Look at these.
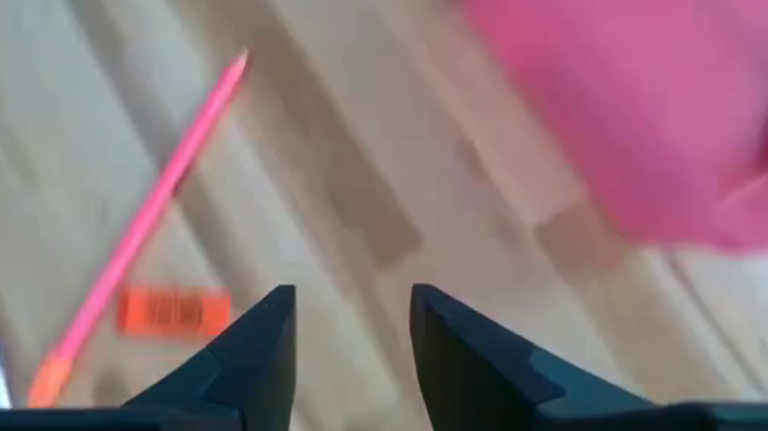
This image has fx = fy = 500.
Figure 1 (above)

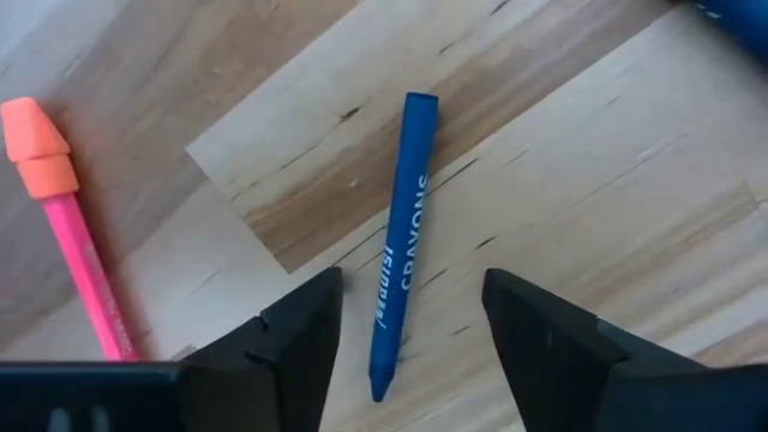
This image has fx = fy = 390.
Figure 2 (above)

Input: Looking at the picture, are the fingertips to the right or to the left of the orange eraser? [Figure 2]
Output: right
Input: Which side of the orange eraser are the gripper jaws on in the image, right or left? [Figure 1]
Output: right
